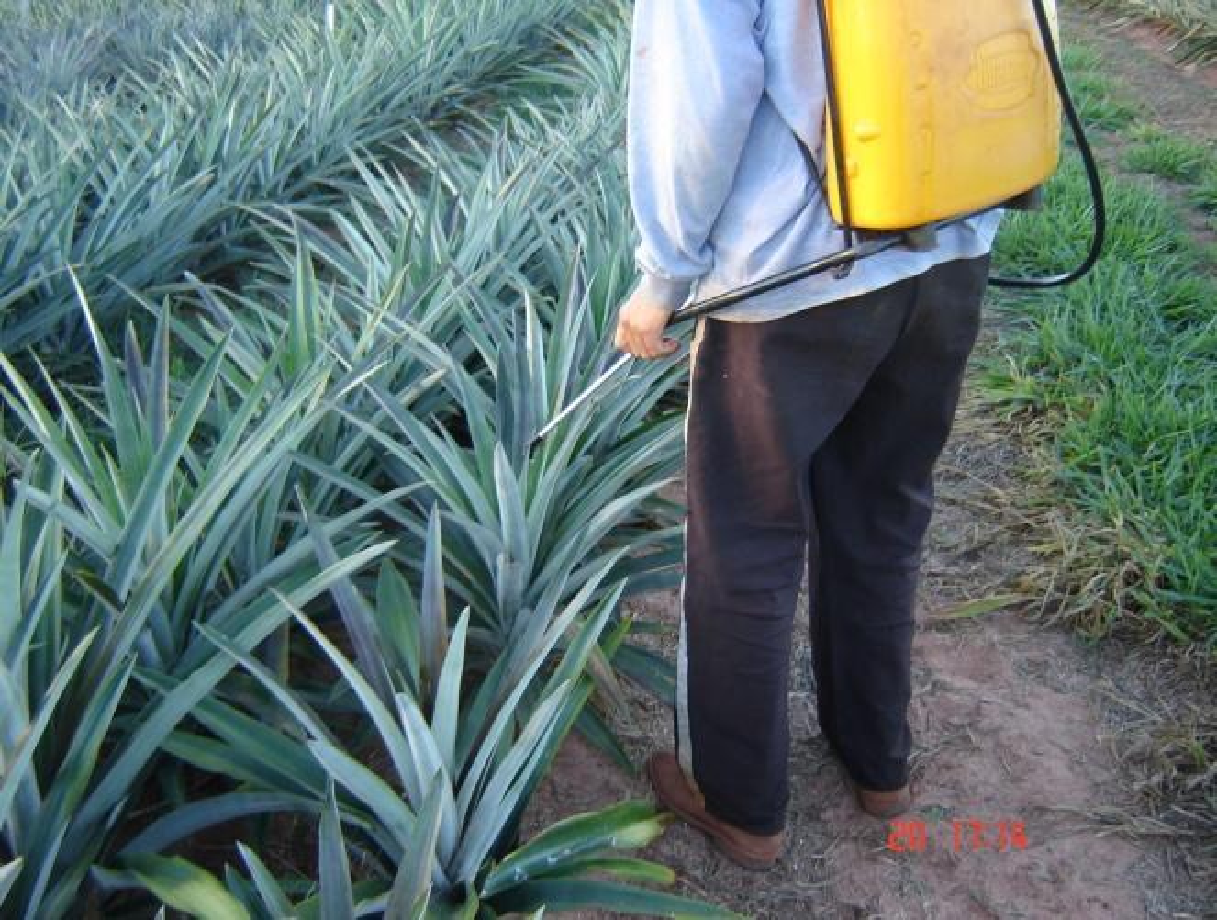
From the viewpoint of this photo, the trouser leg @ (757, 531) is 8.1 feet away.
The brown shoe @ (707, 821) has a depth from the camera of 9.0 feet.
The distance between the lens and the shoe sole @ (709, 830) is 9.0 feet.
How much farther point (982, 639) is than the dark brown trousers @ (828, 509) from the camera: 2.0 feet.
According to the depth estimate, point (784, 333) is 7.7 feet from the camera.
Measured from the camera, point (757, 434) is 7.9 feet away.
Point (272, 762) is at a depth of 7.9 feet.
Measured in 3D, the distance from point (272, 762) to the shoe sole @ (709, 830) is 2.4 feet.
